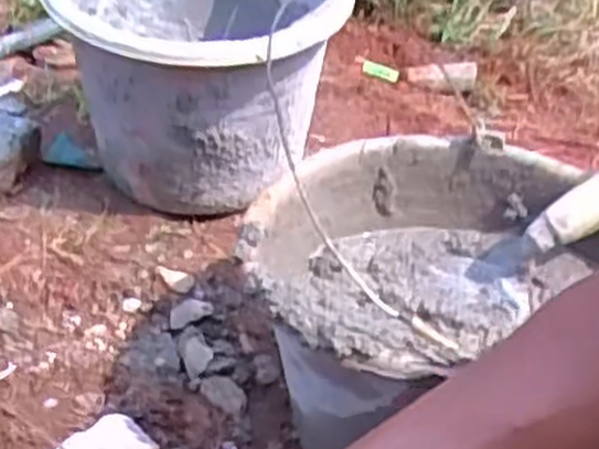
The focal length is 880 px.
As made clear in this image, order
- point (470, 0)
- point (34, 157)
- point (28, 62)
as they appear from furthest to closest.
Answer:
point (470, 0), point (28, 62), point (34, 157)

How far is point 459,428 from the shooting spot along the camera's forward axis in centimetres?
34.7

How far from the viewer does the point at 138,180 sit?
2.573ft

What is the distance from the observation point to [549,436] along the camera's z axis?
336 millimetres

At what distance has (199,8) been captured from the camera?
2.919ft

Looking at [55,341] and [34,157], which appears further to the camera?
[34,157]

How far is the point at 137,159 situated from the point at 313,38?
0.19 meters

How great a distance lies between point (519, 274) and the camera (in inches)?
24.68

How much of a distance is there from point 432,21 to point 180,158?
58.0 centimetres

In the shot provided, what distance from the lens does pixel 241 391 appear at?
703mm

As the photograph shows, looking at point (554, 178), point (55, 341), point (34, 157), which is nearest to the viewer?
point (554, 178)

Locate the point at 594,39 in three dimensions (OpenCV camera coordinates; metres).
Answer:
(0.375, -0.234, 1.178)

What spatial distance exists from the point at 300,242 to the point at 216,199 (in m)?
0.16

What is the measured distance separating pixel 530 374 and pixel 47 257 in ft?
1.64

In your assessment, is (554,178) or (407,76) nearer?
(554,178)

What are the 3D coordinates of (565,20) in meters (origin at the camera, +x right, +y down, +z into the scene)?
(0.346, -0.264, 1.205)

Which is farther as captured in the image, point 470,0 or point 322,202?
point 470,0

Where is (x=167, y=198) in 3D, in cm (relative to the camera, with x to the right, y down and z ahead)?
(-11.8, -2.3, 78.2)

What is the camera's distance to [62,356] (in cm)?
71.2

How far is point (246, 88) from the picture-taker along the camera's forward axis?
2.266 ft

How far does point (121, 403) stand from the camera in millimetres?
686

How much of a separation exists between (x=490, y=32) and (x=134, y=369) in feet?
2.34

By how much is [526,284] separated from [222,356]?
0.821ft
